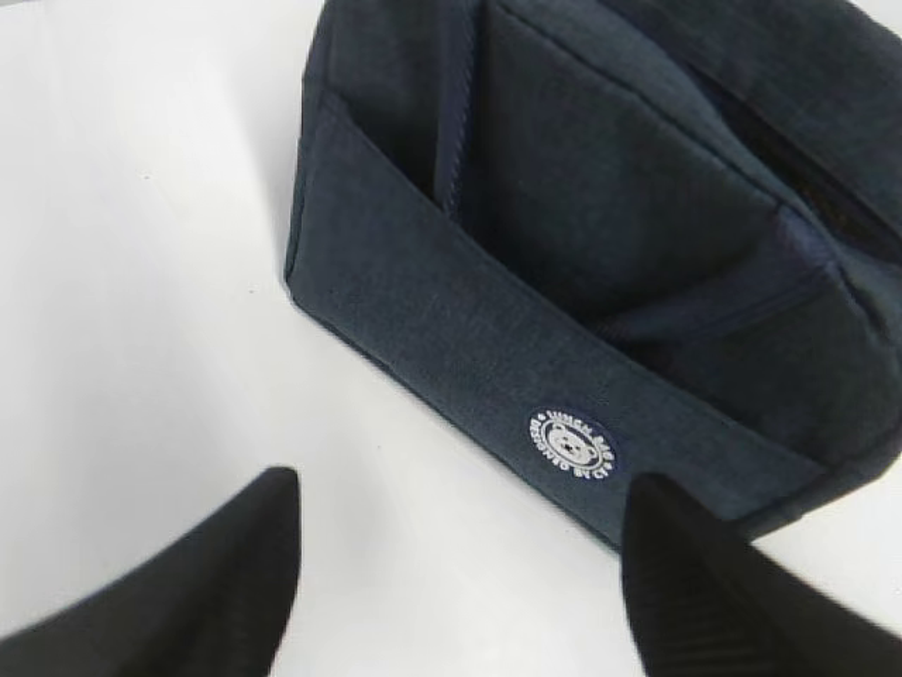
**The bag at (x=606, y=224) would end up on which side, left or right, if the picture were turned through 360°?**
Right.

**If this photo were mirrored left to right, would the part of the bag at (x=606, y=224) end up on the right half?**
No.

